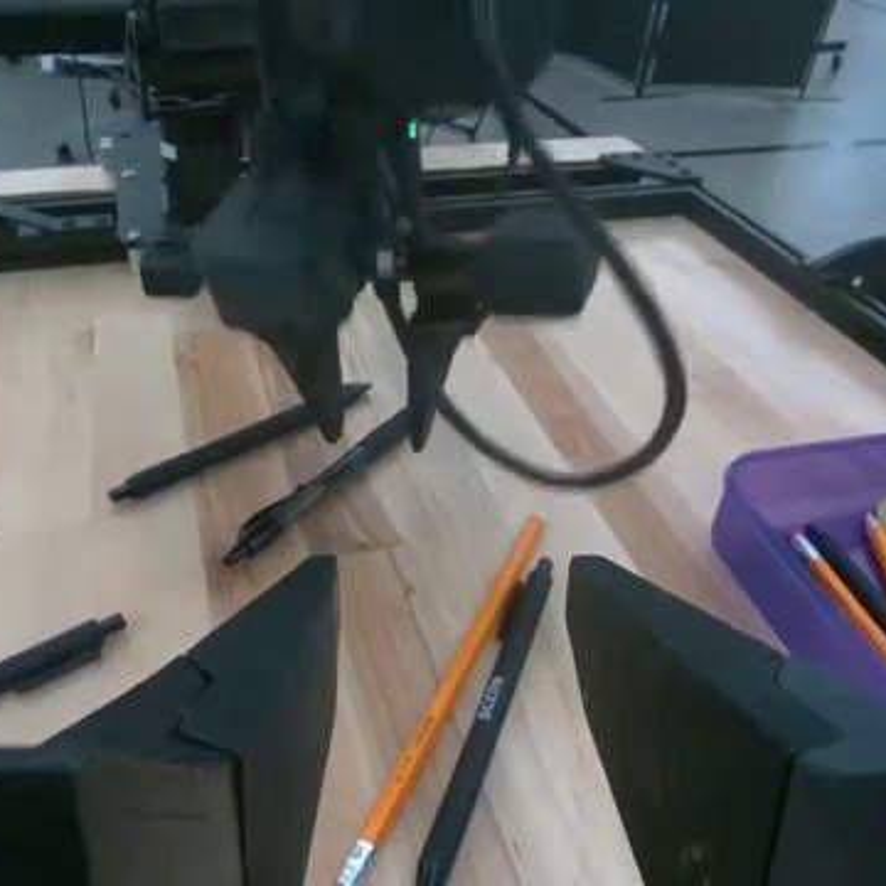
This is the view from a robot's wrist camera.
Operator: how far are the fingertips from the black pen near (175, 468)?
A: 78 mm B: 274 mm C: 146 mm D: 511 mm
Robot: B
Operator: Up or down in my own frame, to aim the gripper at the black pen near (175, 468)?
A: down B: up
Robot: A
